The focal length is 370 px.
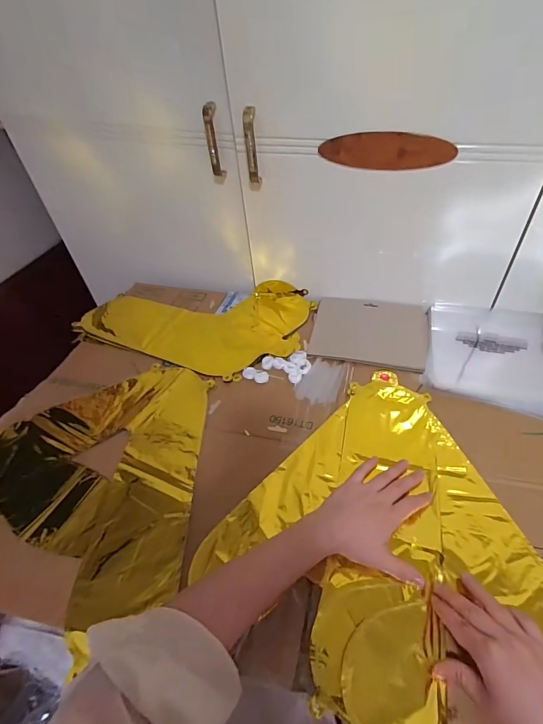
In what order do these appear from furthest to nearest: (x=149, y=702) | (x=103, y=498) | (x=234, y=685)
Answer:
(x=103, y=498) > (x=234, y=685) > (x=149, y=702)

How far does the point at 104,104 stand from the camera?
2.196ft

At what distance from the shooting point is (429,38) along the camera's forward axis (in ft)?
1.807

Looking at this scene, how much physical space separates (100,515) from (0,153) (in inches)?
40.42

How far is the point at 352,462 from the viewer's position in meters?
0.489

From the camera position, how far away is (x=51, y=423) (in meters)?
0.585

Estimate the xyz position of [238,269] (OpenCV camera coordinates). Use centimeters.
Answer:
(-6.4, -19.3, 78.2)

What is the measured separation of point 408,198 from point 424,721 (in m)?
0.674

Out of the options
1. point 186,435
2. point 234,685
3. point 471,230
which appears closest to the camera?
point 234,685

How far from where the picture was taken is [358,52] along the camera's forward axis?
580mm

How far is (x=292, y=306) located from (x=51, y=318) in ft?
2.144

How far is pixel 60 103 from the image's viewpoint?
2.541 ft

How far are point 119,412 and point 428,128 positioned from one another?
2.250 feet

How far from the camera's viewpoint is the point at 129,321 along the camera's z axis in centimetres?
74.9

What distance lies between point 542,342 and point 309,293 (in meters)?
0.460

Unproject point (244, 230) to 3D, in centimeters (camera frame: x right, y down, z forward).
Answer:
(-4.6, -24.9, 70.4)

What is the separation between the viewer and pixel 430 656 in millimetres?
344

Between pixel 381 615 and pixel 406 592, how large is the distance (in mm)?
36

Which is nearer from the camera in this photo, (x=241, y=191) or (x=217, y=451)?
(x=217, y=451)

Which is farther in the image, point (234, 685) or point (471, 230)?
point (471, 230)

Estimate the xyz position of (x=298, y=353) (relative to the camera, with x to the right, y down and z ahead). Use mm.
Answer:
(50, -16, 623)

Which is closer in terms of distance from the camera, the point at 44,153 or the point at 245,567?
the point at 245,567

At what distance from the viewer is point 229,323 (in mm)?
719
